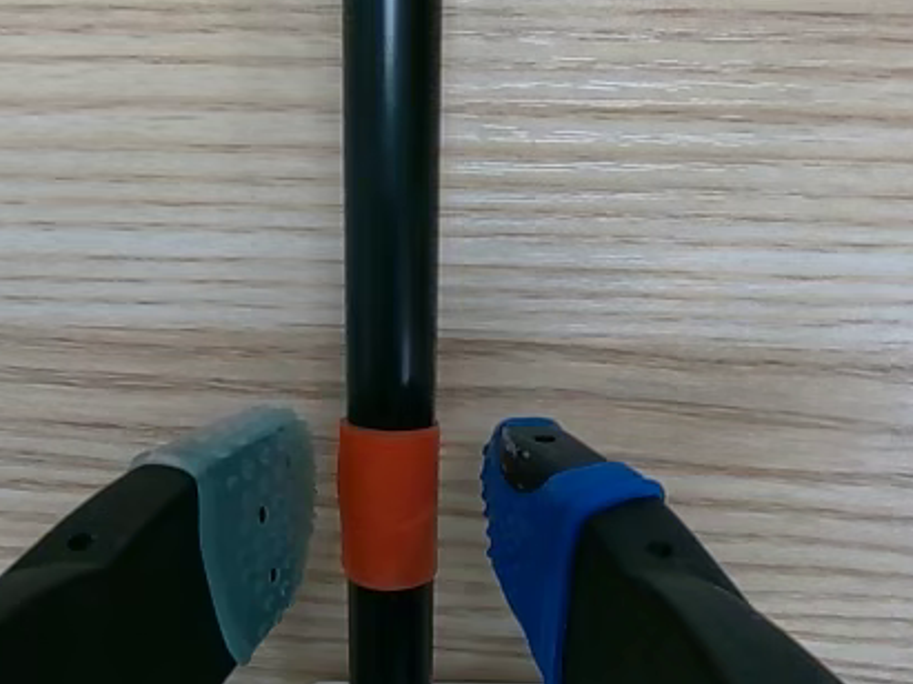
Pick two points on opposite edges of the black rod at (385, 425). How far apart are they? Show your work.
Physical size ~ 1.1 cm
Opposite edges: (343, 425), (436, 426)
Size in pixels = sqrt((436 - 343)**2 + (426 - 425)**2) = 93 px
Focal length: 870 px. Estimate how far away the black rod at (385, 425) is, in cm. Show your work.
Distance = focal length * physical size / size in pixels = 870 * 1.1 / 93 = 10.3 cm
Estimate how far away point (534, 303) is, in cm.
13.1
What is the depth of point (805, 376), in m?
0.134
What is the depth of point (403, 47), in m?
0.090
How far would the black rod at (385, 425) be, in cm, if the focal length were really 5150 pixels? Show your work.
Distance = focal length * physical size / size in pixels = 5150 * 1.1 / 93 = 60.9 cm
